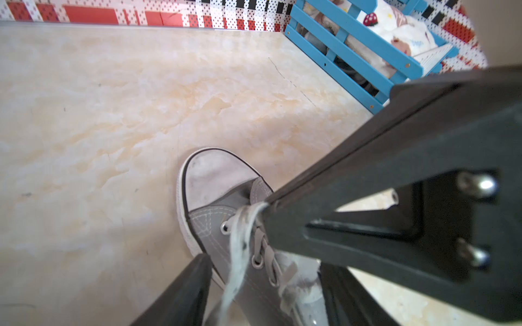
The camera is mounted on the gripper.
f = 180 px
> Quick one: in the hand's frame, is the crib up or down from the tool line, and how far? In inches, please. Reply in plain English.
Shift 3.1 inches up to line up.
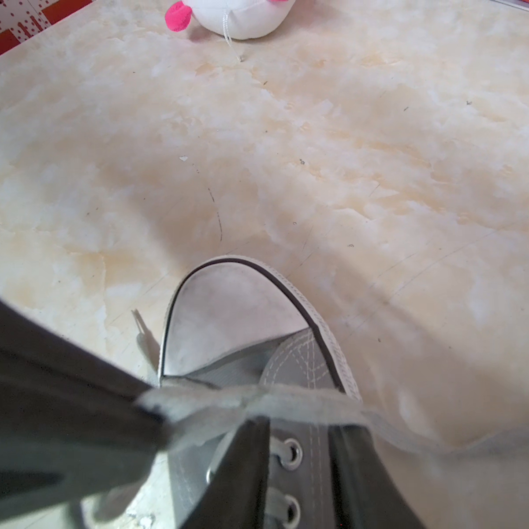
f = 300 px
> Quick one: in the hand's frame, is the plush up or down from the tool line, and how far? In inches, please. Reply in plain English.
Shift 5.9 inches up to line up.
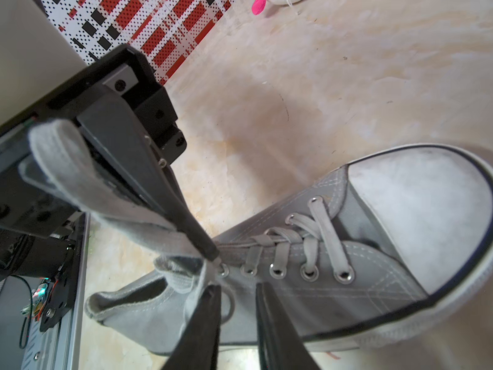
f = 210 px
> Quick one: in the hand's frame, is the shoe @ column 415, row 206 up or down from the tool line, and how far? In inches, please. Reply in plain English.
Shift 1.3 inches up to line up.
